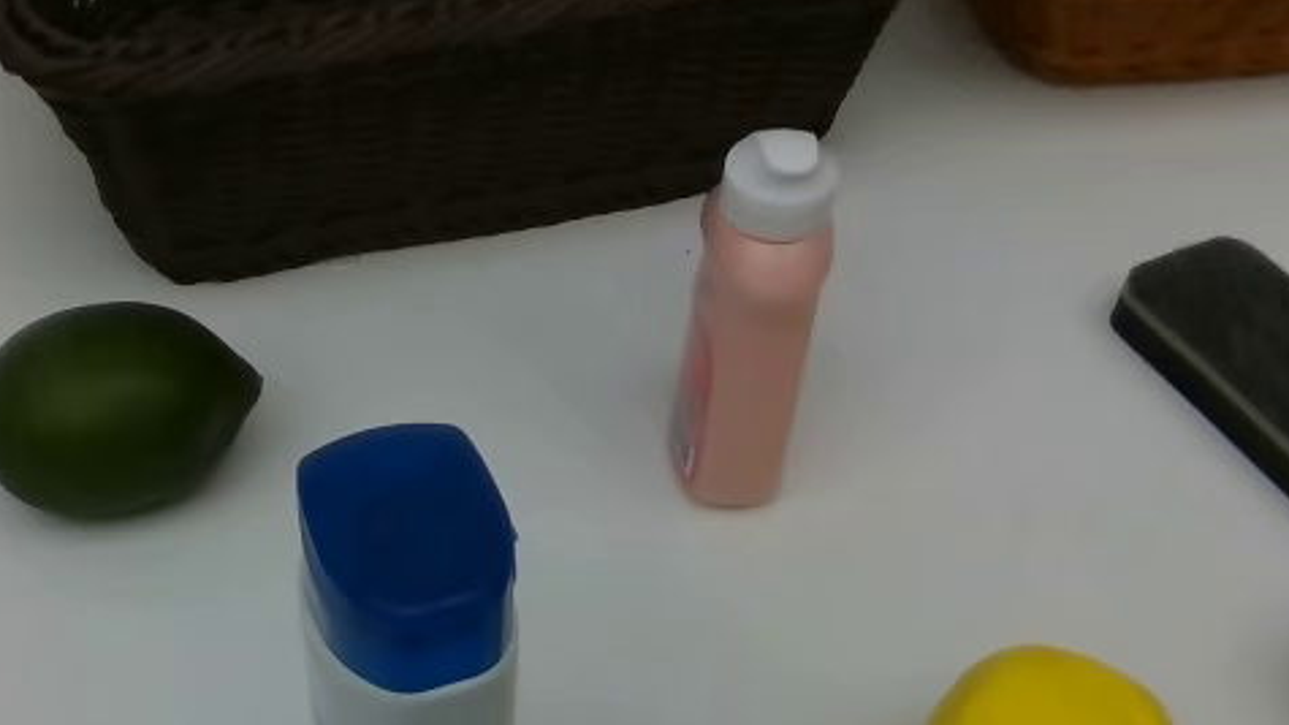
Which way across the photo must the green fruit @ [115, 405] be dragged so that it reaches the dark brown basket @ [462, 142]? Answer right or left.
=> right
Left or right: which way does the flat black block @ [1227, 343] travel to reach the green fruit @ [115, 405] in this shot?
=> left
The dark brown basket @ [462, 142] stays where it is. Does the small pink bottle @ [753, 335] need to be moved left or right to reach it?
=> left
